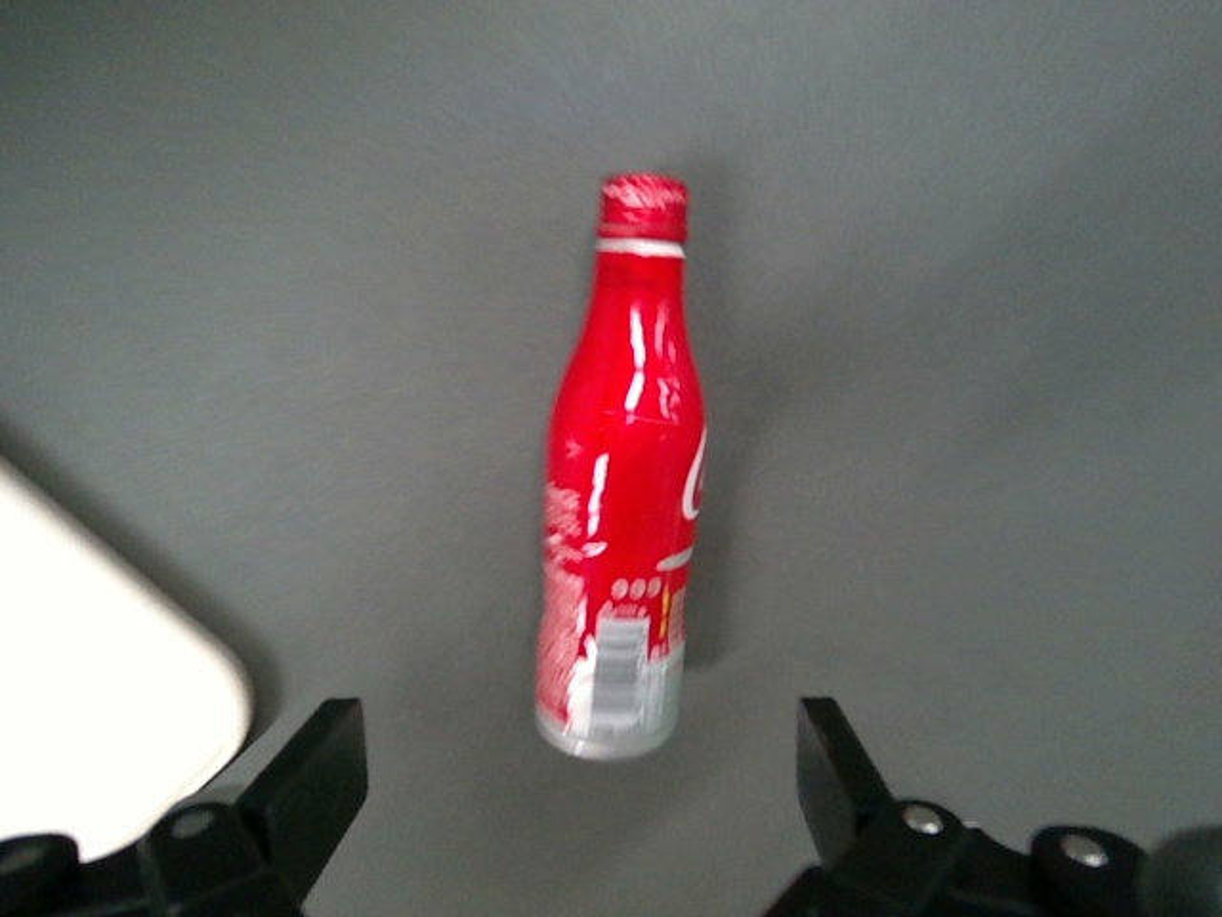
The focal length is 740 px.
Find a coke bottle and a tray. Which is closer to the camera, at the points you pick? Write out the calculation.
Coke bottle: pixel (621, 497), depth ≈ 19.9 cm
Tray: pixel (94, 660), depth ≈ 27.6 cm
Compare the depths: 19.9 < 27.6
Closer: coke bottle
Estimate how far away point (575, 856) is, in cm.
30.4
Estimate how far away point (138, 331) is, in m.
0.256
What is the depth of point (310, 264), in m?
0.251
